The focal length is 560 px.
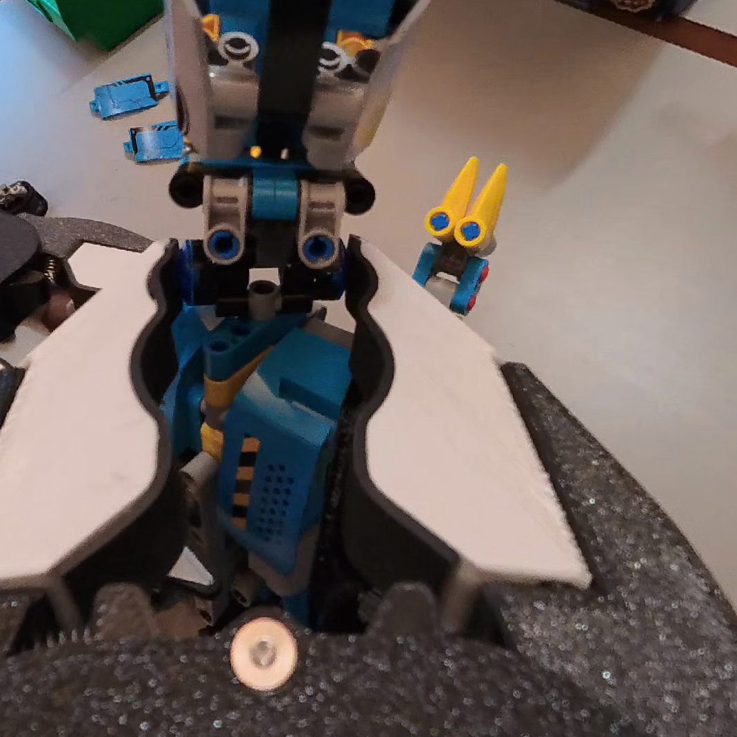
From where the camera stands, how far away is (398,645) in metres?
0.057

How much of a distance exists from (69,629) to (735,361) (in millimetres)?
279

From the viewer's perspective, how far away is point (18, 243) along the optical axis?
0.571ft

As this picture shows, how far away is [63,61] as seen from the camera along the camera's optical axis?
44.6 cm

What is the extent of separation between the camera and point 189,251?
117 millimetres

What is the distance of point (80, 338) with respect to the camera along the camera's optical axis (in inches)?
3.54

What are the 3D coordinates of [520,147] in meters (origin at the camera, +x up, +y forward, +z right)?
(0.131, 0.329, 0.084)

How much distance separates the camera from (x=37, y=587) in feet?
0.194

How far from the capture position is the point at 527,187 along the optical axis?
31.8cm

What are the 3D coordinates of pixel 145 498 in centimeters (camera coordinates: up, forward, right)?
(-1.6, 6.9, -2.9)

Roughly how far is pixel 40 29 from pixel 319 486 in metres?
0.601

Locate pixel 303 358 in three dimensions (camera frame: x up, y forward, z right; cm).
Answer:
(0.3, 12.8, -1.6)

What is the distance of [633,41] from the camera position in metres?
0.344

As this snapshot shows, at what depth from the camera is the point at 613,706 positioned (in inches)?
2.39
